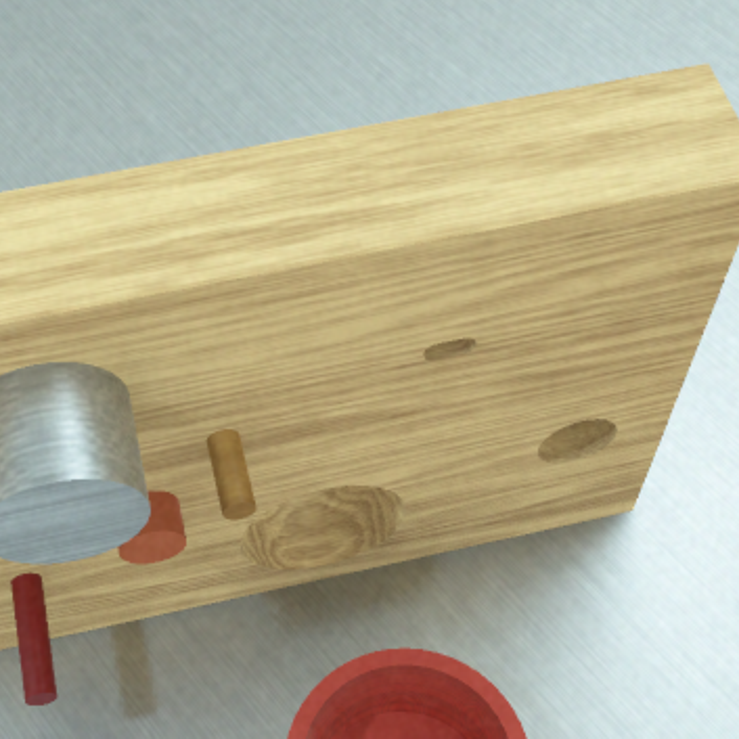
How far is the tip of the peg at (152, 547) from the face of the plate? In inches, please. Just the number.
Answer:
0.4
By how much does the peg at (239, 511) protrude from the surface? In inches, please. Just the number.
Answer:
0.6
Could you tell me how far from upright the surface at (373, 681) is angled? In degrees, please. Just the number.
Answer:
4
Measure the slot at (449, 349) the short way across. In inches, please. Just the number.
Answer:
0.2
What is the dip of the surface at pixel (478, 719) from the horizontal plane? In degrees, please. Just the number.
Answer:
85
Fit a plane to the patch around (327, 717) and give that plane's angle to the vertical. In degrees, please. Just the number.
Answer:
5
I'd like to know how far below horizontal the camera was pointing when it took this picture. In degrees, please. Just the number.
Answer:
57
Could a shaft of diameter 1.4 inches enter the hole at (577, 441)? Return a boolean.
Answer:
false
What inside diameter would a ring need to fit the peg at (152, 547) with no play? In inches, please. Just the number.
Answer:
0.5
